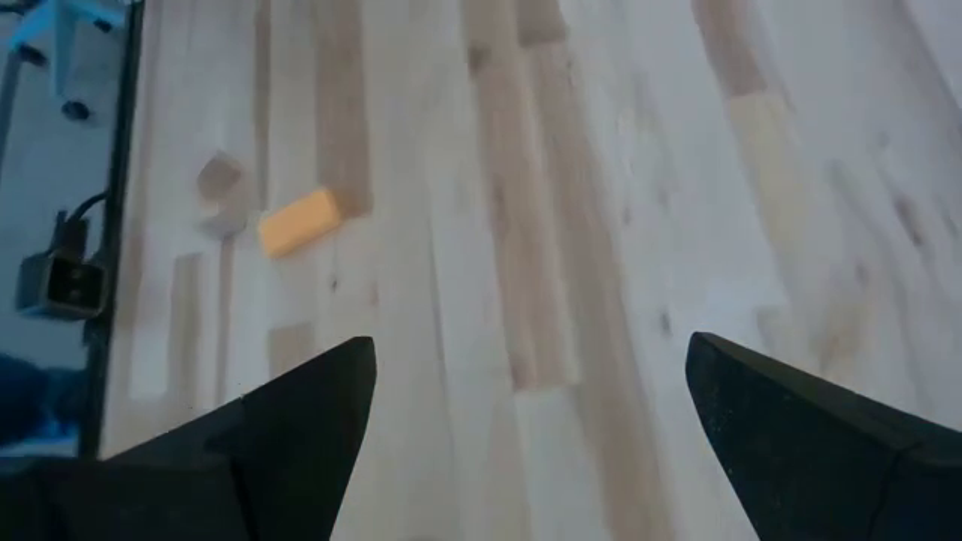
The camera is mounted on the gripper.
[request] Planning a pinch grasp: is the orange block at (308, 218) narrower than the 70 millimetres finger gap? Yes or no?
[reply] yes
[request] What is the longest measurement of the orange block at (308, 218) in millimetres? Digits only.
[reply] 64
